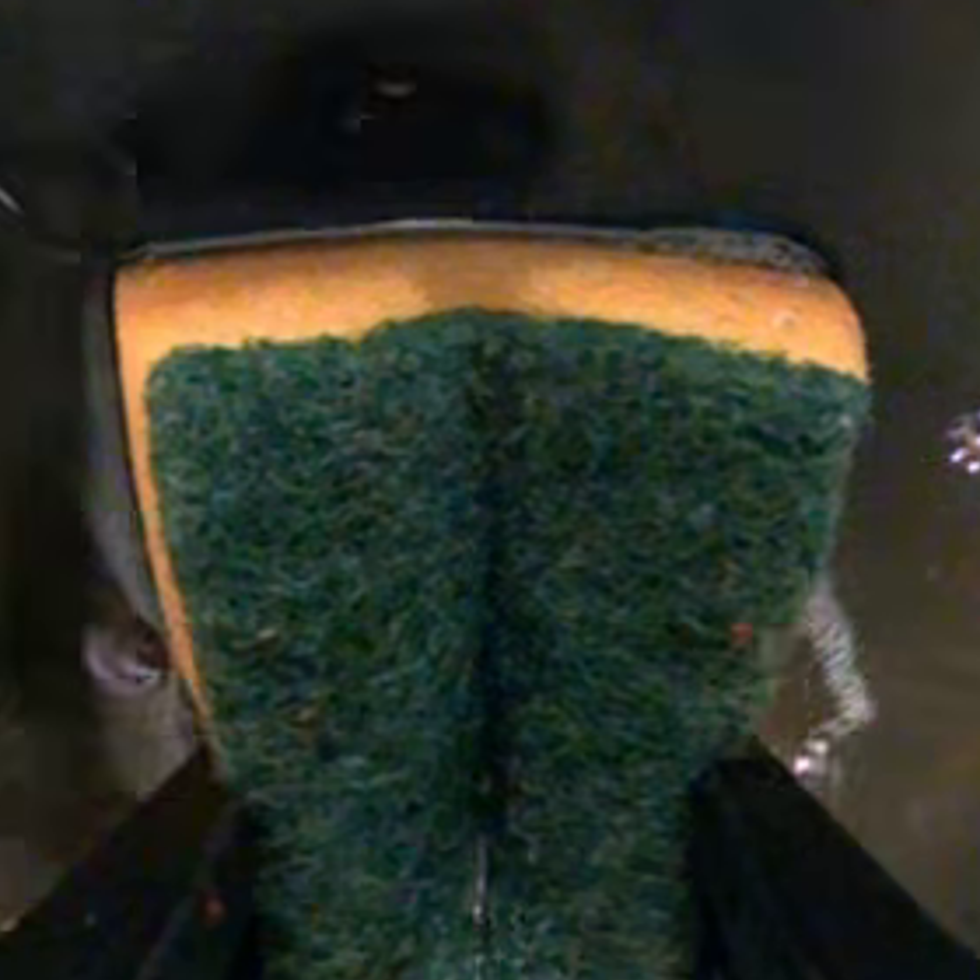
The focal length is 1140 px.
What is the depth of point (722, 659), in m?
0.078
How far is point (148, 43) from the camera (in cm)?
9.2
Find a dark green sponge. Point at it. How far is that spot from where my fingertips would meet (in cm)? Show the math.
Where the fingertips would meet: pixel (471, 761), depth ≈ 9.5 cm
Dark green sponge: pixel (498, 502), depth ≈ 7.8 cm
Ahead = object depth - fingertip depth = 7.8 - 9.5 = -1.7 cm
Right of the fingertips ≈ 0.2 cm
Down from the fingertips ≈ -2.4 cm
Total distance = √(ahead² + right² + down²) = √((-1.7)² + 0.2² + (-2.4)²) = 2.9 cm
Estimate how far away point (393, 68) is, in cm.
9.4
